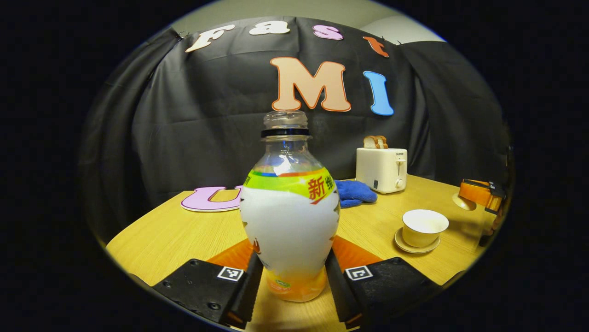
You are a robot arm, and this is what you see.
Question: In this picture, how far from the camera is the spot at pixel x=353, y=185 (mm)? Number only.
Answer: 495

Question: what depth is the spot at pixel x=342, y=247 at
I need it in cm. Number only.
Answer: 10

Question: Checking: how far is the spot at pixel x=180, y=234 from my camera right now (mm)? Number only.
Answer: 231

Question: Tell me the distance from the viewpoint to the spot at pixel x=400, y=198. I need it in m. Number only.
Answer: 0.42

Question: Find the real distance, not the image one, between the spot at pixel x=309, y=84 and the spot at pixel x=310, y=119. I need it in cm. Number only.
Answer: 21

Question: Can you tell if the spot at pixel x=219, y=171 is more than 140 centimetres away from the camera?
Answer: No.

